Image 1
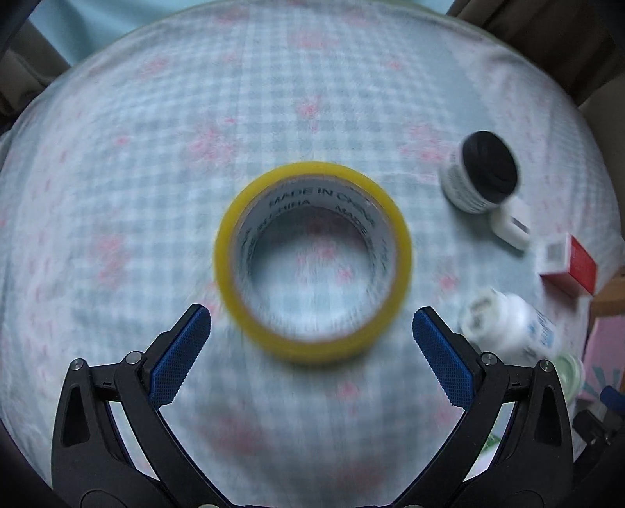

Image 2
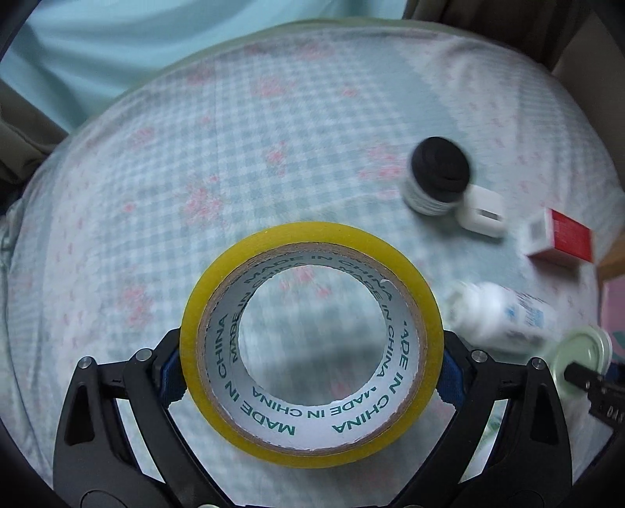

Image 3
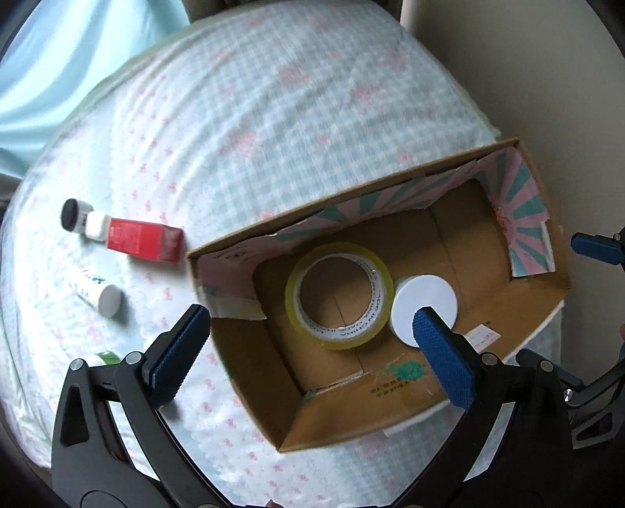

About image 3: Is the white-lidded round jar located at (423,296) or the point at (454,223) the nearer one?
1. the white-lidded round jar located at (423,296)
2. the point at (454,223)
1.
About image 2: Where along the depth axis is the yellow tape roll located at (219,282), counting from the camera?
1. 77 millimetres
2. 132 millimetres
1.
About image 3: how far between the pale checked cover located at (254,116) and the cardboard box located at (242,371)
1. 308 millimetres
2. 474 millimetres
1.
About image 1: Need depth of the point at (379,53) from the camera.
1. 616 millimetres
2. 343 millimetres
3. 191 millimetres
3.
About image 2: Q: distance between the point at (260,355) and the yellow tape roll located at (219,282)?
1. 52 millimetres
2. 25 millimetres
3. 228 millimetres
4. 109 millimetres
4.
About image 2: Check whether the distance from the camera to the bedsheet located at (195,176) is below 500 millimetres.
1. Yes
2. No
1.
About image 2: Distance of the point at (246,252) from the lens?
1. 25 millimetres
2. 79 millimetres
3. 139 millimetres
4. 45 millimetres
2.
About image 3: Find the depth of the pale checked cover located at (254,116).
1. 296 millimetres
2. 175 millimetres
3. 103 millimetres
1.
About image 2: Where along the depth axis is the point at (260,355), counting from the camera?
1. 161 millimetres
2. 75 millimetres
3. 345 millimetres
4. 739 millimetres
1.
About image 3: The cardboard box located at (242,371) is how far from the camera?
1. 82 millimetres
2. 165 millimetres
2.
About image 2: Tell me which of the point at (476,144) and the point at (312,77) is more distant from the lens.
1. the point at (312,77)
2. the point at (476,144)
1.
